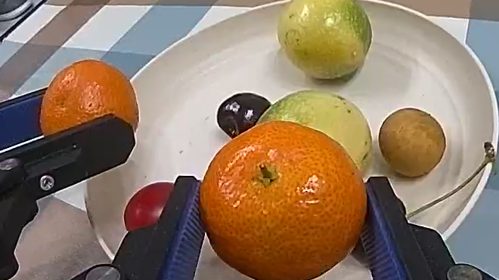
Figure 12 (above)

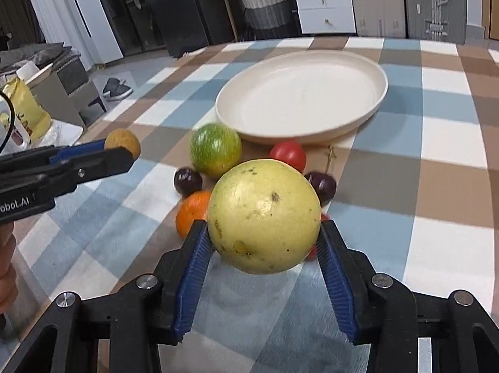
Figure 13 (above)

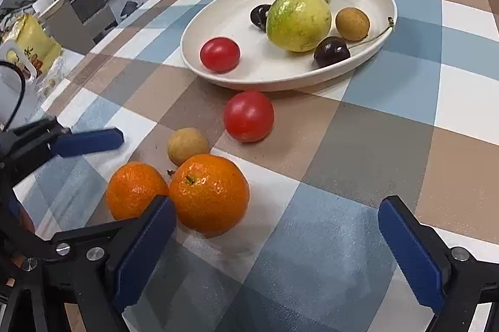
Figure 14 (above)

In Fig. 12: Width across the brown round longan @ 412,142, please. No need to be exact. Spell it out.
Three centimetres
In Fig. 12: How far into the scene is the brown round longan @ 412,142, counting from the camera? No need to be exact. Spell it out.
Eighteen centimetres
